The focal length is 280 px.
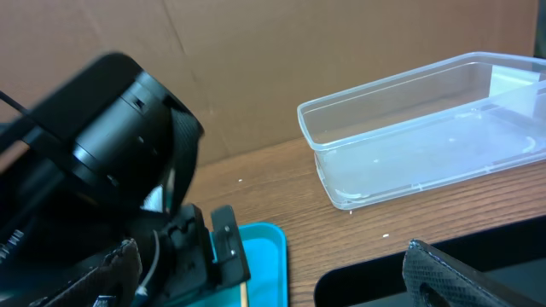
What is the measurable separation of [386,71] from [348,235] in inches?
15.18

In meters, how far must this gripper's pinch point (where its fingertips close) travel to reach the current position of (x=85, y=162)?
0.095

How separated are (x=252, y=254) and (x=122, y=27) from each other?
0.489 m

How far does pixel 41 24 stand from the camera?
52.8 cm

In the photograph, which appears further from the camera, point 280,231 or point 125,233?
point 280,231

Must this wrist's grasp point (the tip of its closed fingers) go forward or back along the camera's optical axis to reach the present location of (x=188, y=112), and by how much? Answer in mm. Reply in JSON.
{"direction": "forward", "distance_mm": 51}

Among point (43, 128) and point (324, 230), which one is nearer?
point (43, 128)

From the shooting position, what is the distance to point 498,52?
553mm

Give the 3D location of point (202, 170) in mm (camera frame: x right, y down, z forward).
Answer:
(-160, 42, 650)

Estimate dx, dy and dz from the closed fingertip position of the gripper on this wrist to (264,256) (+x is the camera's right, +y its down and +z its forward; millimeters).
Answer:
(-8, 95, 250)

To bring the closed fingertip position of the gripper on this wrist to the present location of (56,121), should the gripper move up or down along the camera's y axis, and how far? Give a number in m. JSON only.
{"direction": "up", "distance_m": 0.048}

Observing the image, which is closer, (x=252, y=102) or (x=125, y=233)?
(x=125, y=233)

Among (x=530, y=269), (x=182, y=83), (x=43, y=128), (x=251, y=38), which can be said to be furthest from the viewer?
(x=182, y=83)

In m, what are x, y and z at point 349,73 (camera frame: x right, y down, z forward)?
(0.163, -0.163, 0.573)

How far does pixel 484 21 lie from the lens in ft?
1.734

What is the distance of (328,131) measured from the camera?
20.09 inches

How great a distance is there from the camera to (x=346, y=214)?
1.219ft

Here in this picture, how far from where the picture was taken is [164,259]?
0.614 ft

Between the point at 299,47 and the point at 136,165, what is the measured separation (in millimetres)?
482

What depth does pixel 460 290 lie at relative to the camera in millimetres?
67

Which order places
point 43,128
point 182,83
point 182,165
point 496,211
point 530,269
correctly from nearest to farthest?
1. point 43,128
2. point 182,165
3. point 530,269
4. point 496,211
5. point 182,83

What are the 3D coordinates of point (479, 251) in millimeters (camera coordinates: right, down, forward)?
(186, 88, 244)

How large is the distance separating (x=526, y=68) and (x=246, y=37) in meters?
0.441

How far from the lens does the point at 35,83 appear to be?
1.913ft

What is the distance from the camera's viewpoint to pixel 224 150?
655 mm

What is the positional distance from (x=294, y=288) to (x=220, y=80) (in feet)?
1.414

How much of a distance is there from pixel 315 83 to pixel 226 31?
0.205 metres
